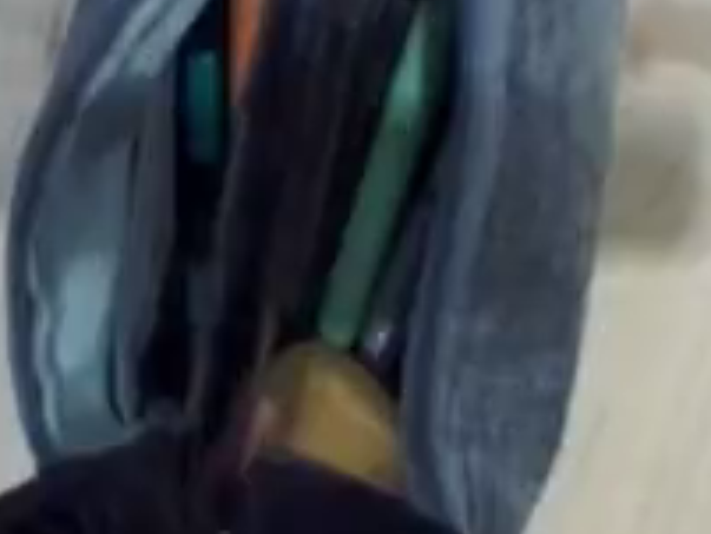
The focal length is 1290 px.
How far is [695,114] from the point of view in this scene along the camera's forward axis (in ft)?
1.01

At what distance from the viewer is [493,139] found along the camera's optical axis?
0.706 feet

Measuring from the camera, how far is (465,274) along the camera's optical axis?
8.72 inches

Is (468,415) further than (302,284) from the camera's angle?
No

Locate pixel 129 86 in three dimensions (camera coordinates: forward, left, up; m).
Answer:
(0.216, 0.038, 0.030)

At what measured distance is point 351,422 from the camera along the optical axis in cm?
28.2

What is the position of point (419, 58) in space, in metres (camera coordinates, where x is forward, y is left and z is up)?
(0.272, -0.012, 0.042)

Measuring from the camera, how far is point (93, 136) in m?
0.21

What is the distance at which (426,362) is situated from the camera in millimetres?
227

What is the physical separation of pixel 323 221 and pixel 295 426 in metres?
0.04

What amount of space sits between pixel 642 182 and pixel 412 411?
10.6 centimetres

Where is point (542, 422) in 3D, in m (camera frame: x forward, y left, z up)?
(0.250, -0.035, -0.030)

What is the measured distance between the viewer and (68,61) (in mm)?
213

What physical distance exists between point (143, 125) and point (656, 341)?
0.14 meters

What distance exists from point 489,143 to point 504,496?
70 mm

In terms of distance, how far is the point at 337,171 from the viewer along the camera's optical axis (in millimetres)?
275

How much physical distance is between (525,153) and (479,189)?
1.1 cm

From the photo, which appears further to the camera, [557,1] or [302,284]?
[302,284]

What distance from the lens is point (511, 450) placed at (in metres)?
0.24

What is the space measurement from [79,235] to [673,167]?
0.488 ft

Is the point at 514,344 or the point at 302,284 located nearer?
the point at 514,344
